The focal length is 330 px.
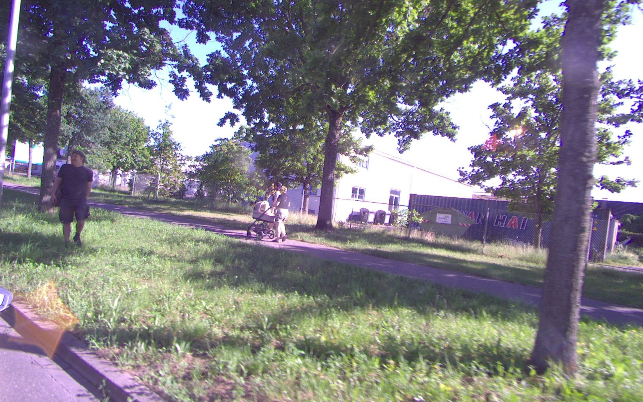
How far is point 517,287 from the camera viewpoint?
728cm

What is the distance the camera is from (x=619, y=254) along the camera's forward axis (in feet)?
67.7

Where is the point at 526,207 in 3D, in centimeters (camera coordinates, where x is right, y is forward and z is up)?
(888, 1437, 10)

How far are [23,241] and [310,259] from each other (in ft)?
17.6

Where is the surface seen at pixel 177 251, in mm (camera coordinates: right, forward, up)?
(-3210, 7294, -875)

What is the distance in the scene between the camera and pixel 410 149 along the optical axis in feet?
49.3

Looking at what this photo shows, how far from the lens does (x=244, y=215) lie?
19138 mm

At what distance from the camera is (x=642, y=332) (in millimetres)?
4540

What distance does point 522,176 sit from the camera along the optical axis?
13559 mm

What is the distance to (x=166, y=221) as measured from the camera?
12276 mm

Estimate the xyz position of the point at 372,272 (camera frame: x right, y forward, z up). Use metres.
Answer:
(0.99, 6.54, -1.20)

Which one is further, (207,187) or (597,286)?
(207,187)

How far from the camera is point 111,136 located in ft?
89.2

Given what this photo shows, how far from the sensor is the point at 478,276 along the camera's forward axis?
8049 millimetres

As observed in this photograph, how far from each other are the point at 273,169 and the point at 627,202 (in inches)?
2831

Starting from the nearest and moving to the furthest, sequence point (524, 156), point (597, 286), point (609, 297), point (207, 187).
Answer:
1. point (609, 297)
2. point (597, 286)
3. point (524, 156)
4. point (207, 187)

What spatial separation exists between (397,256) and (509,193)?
7042mm

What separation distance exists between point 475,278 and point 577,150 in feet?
17.3

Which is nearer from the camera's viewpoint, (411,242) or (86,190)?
(86,190)

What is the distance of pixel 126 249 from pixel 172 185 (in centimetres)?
2312

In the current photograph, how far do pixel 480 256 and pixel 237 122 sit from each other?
38.8 feet

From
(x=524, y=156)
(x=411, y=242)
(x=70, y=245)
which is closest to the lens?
(x=70, y=245)

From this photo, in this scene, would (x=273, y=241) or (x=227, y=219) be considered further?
(x=227, y=219)
